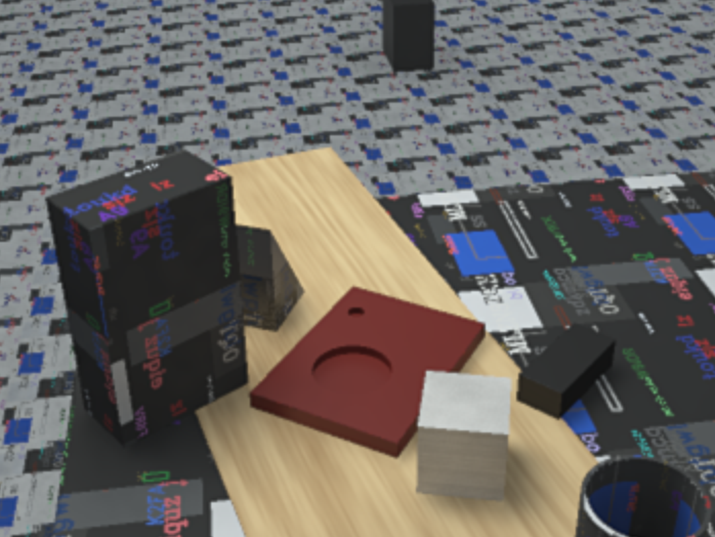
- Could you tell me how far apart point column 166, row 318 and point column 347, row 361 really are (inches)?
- 5.3 in.
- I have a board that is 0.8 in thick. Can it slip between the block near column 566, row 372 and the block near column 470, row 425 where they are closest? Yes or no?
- Yes.
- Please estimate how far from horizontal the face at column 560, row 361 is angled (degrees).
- 0 degrees.
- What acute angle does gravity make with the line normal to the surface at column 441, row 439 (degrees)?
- 89 degrees.
